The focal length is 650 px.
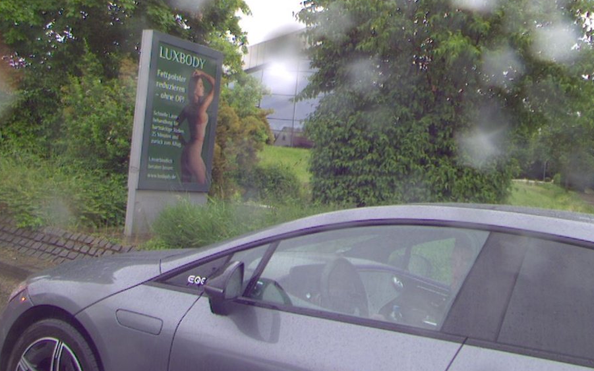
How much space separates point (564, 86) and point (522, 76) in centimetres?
73

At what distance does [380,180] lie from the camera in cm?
733

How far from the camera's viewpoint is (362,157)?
24.4 feet

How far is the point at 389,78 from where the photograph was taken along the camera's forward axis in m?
7.49

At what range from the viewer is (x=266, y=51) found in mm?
60401

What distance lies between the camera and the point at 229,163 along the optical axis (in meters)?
10.1

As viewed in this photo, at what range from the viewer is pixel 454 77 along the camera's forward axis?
7.15 m

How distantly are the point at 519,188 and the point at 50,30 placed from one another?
776 centimetres

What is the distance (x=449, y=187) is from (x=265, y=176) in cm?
1796

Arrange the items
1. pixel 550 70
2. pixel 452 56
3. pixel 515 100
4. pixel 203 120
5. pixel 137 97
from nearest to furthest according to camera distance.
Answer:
1. pixel 452 56
2. pixel 550 70
3. pixel 515 100
4. pixel 203 120
5. pixel 137 97

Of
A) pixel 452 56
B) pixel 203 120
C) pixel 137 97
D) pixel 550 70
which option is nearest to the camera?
pixel 452 56

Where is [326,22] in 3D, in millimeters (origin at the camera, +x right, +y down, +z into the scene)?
(328, -1745, 7196)

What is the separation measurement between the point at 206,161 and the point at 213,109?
0.71 metres

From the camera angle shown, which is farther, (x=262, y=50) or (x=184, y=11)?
(x=262, y=50)

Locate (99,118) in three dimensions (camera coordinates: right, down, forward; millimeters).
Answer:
(-2957, -977, 9832)

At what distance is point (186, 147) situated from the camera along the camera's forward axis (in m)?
8.80

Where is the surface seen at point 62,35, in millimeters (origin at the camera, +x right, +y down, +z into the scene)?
(-3864, -2402, 10810)

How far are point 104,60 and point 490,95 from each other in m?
8.11

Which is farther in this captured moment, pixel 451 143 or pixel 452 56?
pixel 451 143

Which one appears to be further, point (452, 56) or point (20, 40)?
point (20, 40)

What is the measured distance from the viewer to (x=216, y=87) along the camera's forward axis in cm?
922

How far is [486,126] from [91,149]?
18.7 feet

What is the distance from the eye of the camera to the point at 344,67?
8221 millimetres
